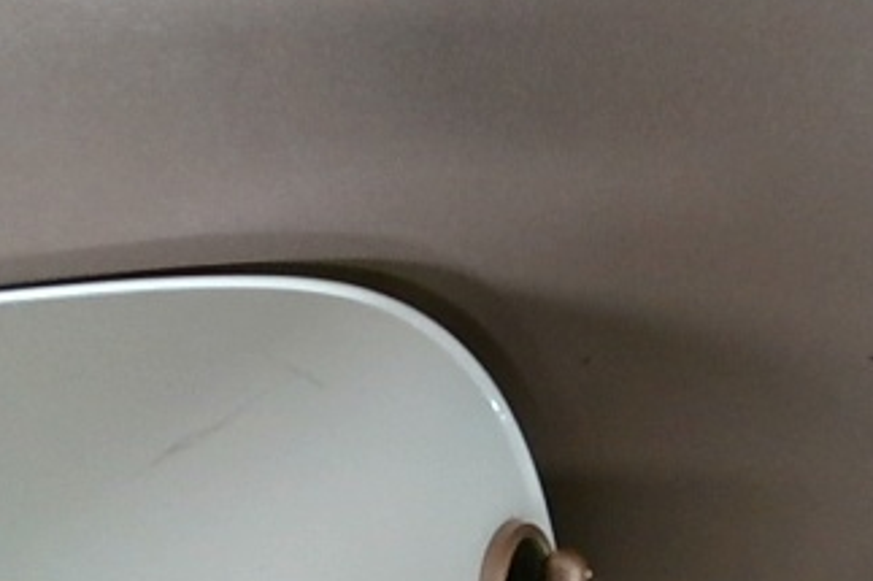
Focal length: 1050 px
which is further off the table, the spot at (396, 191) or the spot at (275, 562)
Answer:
the spot at (275, 562)
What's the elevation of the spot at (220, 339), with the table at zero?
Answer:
49 mm
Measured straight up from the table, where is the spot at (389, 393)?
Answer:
43 mm
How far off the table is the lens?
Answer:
206 mm
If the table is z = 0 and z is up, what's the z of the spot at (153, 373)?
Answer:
63 mm
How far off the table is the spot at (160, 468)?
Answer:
87 mm
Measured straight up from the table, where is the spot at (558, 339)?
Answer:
0 mm
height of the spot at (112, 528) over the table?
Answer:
102 mm
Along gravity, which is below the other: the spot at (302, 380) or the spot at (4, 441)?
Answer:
the spot at (302, 380)
